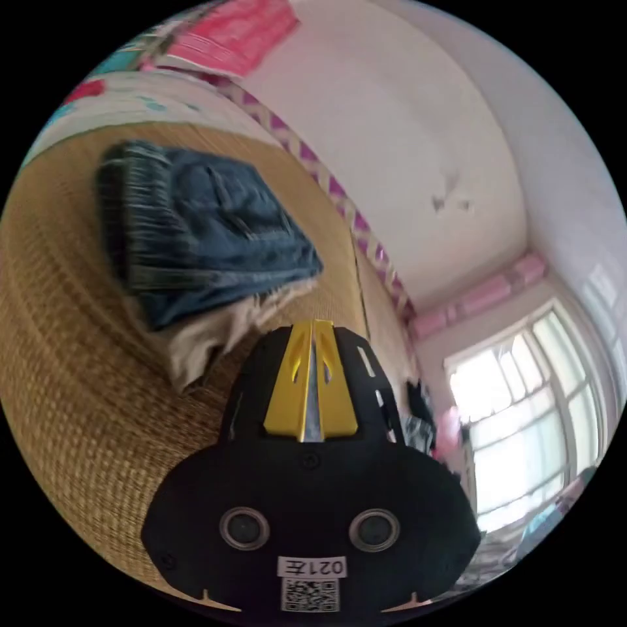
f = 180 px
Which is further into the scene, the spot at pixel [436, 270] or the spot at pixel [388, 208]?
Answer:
Between the spot at pixel [388, 208] and the spot at pixel [436, 270], the one that lies farther from the camera is the spot at pixel [436, 270].
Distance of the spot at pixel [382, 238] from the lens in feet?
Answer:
The spot at pixel [382, 238] has a depth from the camera of 6.4 feet.
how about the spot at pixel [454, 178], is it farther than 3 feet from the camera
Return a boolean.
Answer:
true
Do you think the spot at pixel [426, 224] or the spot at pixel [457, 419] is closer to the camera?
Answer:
Between the spot at pixel [426, 224] and the spot at pixel [457, 419], the one that comes first in depth is the spot at pixel [457, 419].
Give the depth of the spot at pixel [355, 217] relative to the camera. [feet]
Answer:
The camera sees the spot at pixel [355, 217] at a depth of 5.9 feet.
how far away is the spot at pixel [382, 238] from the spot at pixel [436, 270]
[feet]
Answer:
Measured in 3D, the distance from the spot at pixel [436, 270] to the spot at pixel [382, 238] is 3.0 feet.
